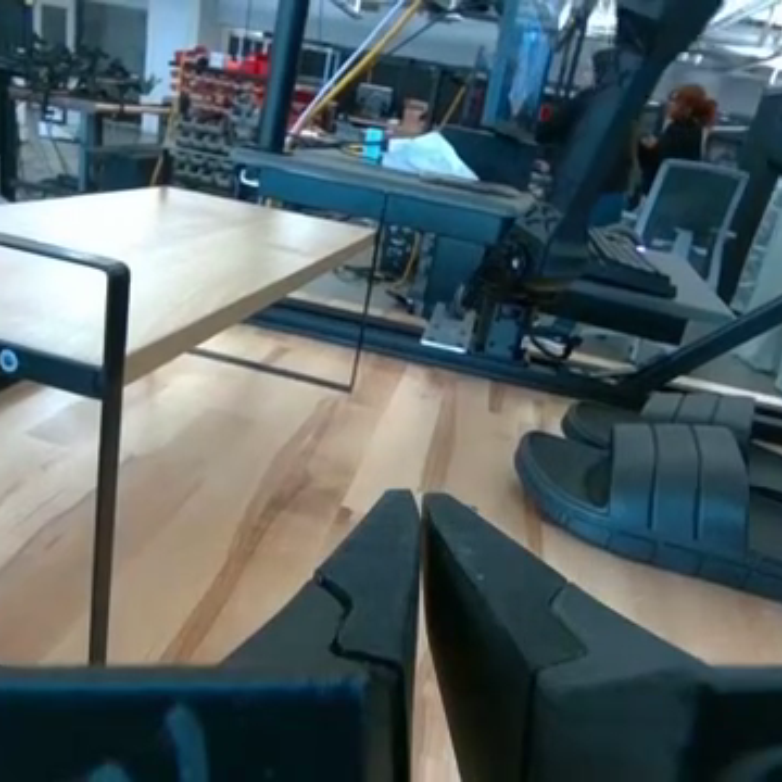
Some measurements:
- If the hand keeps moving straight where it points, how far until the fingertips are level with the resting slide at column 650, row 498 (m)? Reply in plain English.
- Estimated 0.328 m.
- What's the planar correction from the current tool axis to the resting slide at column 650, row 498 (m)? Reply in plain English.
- Shift 0.188 m right and 0.171 m down.
